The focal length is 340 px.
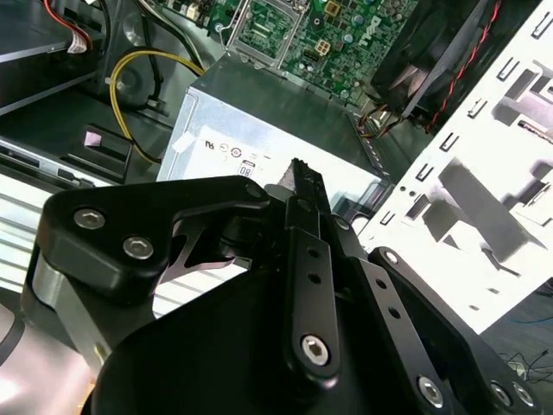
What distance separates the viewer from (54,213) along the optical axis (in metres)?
0.073

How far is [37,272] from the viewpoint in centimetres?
7.8

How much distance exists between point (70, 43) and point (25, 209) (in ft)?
0.438

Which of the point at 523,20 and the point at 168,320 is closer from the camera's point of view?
the point at 168,320

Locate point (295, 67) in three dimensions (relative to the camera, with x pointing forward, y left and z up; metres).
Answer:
(0.321, -0.019, 0.130)

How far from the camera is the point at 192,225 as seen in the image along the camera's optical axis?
97 mm

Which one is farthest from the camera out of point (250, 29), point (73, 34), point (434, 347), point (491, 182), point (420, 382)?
point (491, 182)

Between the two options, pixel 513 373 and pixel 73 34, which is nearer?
pixel 513 373

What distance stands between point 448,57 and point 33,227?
0.289 meters

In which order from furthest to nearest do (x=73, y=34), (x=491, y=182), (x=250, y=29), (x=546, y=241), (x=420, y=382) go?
(x=546, y=241) > (x=491, y=182) > (x=250, y=29) > (x=73, y=34) > (x=420, y=382)

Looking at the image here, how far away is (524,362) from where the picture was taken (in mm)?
2011

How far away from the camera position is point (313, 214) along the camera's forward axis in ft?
0.394

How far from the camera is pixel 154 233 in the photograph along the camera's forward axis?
0.080 meters

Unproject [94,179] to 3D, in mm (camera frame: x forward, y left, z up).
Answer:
(221, 118, 16)

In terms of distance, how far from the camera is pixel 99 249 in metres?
0.070

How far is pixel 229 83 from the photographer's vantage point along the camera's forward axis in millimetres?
238

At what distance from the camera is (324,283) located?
0.082 m

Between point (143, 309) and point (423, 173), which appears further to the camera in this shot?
point (423, 173)

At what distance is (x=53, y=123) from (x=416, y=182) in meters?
0.277

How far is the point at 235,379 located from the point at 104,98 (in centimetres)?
35.4

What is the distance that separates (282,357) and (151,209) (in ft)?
0.163

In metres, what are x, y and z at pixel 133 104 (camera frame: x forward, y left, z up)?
(0.354, 0.148, 0.105)

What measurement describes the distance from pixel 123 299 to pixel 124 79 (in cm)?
32.9
